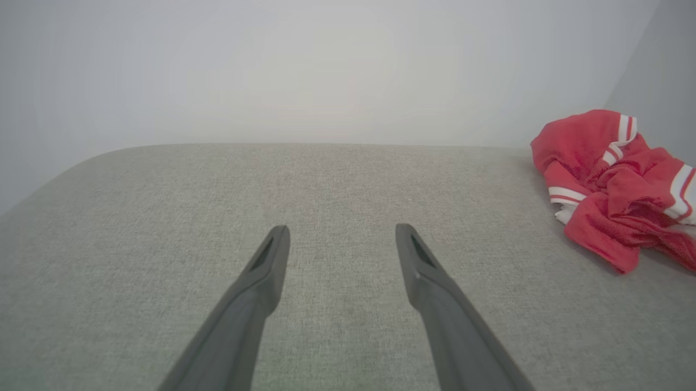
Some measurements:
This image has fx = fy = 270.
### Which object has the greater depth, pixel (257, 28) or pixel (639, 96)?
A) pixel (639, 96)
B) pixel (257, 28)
A)

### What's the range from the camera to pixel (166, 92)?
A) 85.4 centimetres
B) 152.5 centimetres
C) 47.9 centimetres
C)

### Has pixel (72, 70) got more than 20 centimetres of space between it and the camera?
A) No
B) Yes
B)

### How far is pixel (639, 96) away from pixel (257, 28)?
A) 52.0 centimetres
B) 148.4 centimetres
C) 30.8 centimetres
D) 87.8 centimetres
D)

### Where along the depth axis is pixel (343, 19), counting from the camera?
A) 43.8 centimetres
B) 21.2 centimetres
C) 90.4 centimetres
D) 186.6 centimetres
A)

